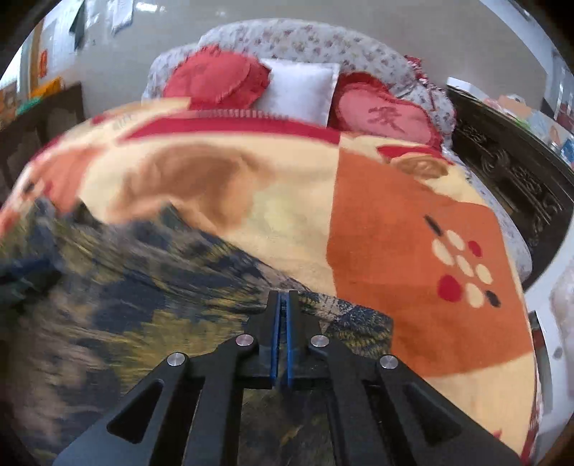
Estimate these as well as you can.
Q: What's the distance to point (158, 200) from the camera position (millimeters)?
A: That's 156 millimeters.
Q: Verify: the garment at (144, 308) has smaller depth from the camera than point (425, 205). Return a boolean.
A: True
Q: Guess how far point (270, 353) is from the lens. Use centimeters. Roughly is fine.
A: Approximately 7 centimeters.
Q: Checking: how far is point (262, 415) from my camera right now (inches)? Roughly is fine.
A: I'd estimate 3 inches.
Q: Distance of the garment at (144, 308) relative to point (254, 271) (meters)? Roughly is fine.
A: Approximately 0.08 meters.
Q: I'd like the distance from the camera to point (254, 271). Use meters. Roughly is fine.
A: I'd say 0.13 meters.
